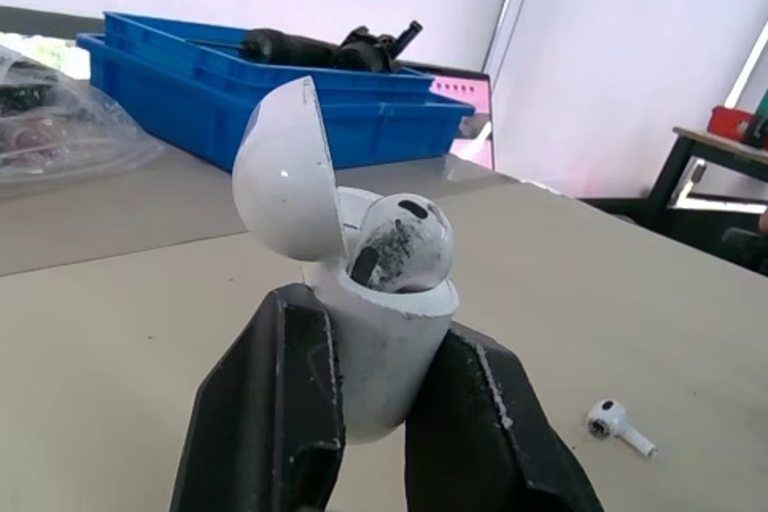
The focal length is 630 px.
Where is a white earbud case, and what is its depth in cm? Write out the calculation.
Position in the image: (385, 361)
Edges: (270, 93), (416, 393)
Span in the image = √((416 - 270)² + (393 - 93)²) = 334 px
Physical span ≈ 4.5 cm
Distance = focal length · physical span / span in the image = 630 · 4.5 / 334 = 8.5 cm
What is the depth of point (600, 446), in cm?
26.8
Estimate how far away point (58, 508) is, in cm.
17.9
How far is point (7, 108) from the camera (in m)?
0.384
